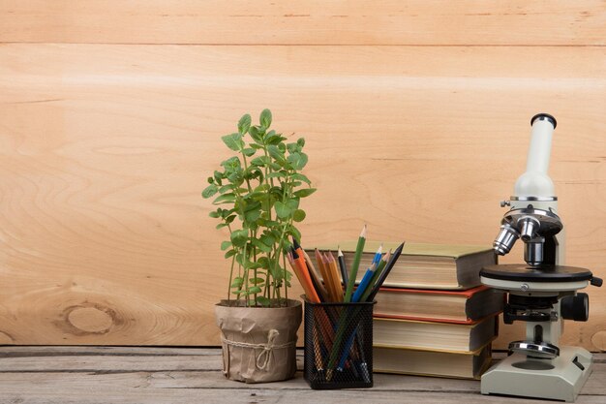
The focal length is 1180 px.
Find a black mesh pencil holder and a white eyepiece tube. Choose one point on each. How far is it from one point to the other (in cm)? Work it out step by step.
Black mesh pencil holder: at (338, 345), depth ≈ 137.7 cm
White eyepiece tube: at (538, 160), depth ≈ 143.0 cm
Difference across the image ≈ 32.8 cm
Depth difference = 143.0 - 137.7 = 5.3 cm
Distance = sqrt(difference across the image^2 + depth difference^2) = sqrt(32.8^2 + 5.3^2) = 33.2 cm
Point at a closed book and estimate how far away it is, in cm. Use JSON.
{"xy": [425, 264], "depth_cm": 142.9}
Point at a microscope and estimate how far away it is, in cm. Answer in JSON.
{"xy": [538, 286], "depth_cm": 133.1}
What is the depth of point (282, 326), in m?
1.412
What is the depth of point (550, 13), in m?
1.606
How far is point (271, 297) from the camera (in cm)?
149.2
